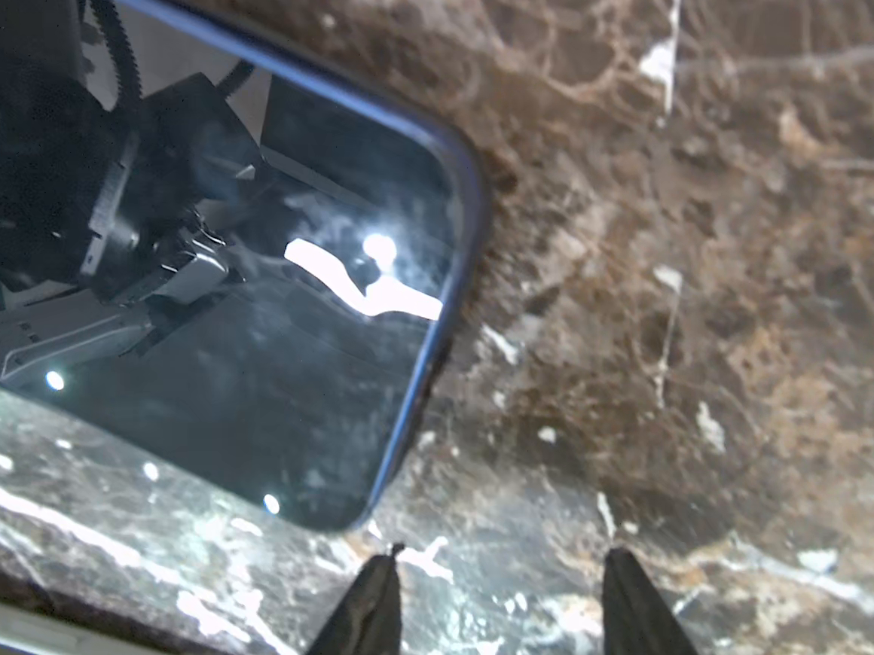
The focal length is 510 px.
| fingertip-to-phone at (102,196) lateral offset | 2.4 inches left |
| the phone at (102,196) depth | 3.1 inches |
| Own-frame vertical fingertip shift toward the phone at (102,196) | up |
